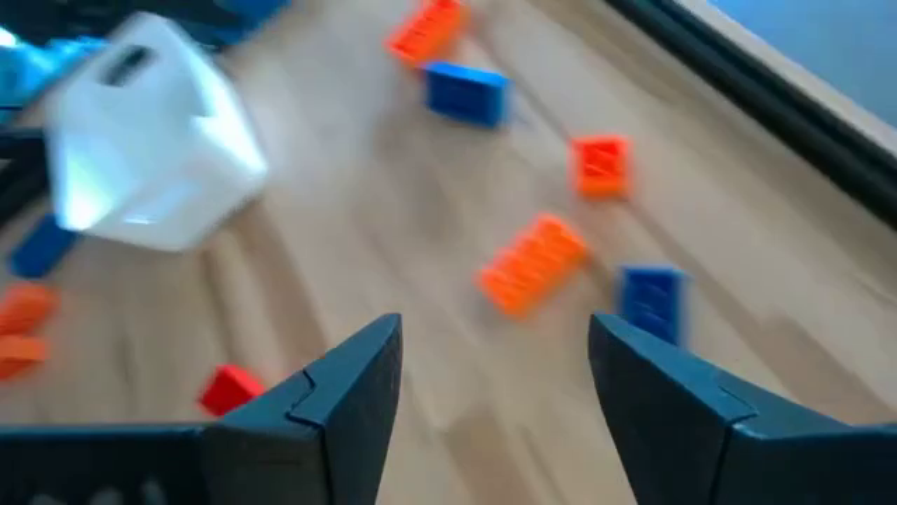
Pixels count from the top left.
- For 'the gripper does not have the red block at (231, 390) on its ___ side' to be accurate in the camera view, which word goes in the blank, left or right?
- right
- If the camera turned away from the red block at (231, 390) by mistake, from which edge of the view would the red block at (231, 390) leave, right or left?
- left
